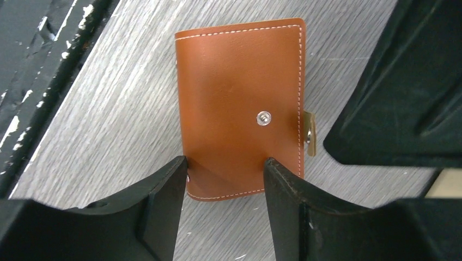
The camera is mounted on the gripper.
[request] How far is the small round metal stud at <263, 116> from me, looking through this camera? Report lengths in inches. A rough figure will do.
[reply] Close to 5in.
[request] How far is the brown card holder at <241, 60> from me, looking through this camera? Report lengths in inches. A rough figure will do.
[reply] Close to 5in.
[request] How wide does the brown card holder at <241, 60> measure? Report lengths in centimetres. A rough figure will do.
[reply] 7cm, roughly.
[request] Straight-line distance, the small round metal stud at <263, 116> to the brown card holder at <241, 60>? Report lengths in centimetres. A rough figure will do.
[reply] I get 3cm.
